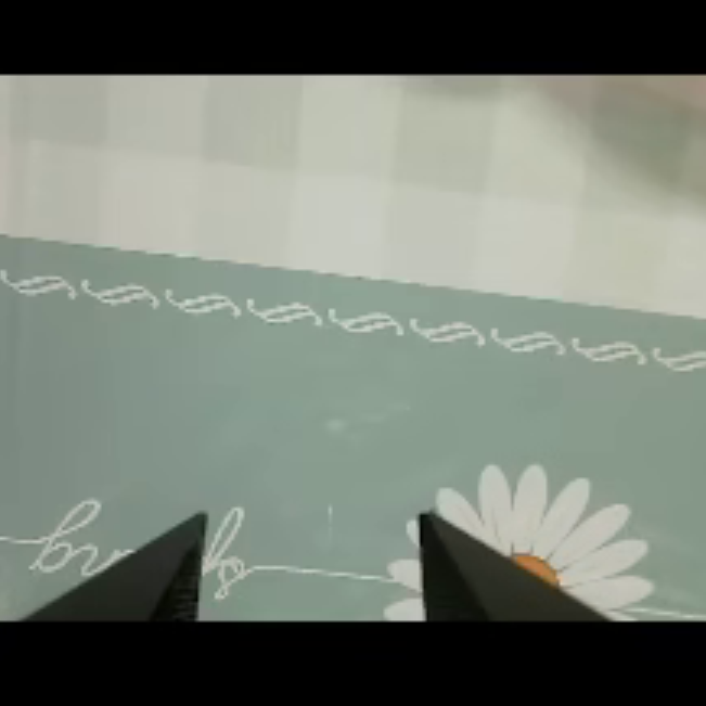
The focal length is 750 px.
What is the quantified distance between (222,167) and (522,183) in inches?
5.00

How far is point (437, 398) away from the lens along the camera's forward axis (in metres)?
0.336

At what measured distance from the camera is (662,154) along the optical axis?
0.328 metres

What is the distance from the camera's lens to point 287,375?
330 millimetres

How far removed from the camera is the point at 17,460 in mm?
327

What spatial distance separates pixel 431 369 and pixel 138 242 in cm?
13.9

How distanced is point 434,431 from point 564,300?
0.264ft

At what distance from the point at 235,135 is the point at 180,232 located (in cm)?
4.7

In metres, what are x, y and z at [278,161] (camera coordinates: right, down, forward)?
(-0.032, -0.081, 0.317)

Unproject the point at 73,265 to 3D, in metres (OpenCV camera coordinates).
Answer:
(-0.120, -0.038, 0.317)

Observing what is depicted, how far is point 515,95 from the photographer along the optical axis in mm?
320

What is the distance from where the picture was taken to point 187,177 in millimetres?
315

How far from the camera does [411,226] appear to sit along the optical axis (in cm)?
32.5

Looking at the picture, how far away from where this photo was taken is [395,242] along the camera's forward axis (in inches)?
12.82

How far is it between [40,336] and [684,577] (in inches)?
12.36

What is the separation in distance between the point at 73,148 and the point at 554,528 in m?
0.271

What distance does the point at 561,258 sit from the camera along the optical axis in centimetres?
33.2

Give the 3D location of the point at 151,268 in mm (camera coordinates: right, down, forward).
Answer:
(-87, -37, 319)
